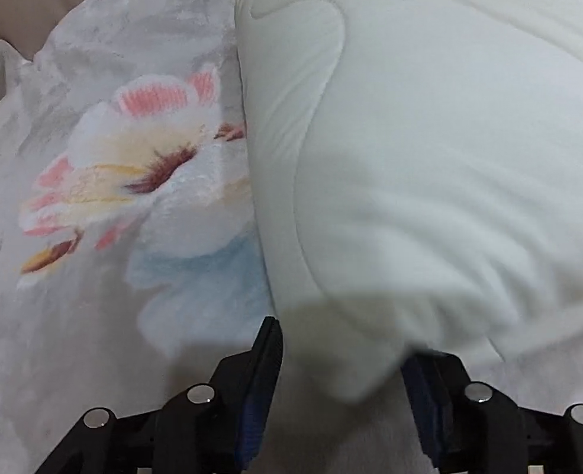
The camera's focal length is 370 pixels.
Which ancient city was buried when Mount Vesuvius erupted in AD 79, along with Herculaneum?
The city of Pompeii was buried along with Herculaneum.
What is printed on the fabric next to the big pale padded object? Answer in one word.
Flower
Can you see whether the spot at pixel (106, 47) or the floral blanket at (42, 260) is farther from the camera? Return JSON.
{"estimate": "spot at pixel (106, 47)"}
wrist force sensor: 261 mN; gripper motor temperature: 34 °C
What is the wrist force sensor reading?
261 mN
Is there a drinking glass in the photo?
No, there isn't.
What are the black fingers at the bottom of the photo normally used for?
Gripping and holding things
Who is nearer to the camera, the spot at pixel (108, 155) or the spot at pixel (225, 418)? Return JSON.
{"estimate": "spot at pixel (225, 418)"}
